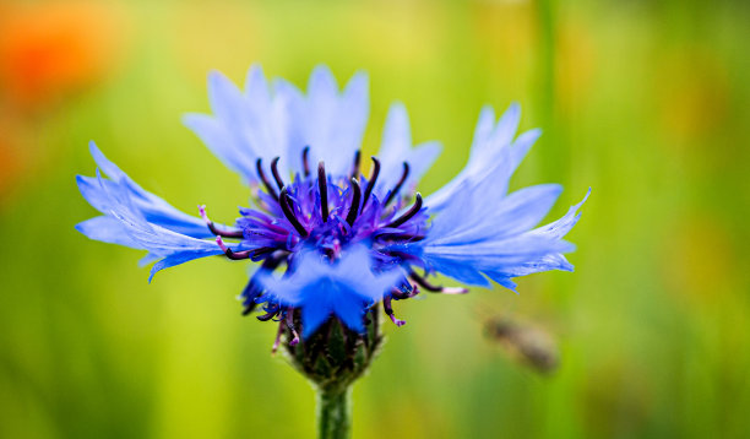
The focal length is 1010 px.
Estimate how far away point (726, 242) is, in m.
0.137
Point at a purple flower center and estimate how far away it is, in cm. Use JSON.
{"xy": [326, 222], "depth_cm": 8.7}
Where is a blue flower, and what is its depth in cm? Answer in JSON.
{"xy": [342, 206], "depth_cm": 8.8}
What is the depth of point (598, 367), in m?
0.140
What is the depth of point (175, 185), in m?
0.146
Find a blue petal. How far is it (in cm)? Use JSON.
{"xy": [402, 151], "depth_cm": 10.0}
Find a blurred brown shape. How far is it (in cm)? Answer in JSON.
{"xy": [525, 343], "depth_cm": 10.7}
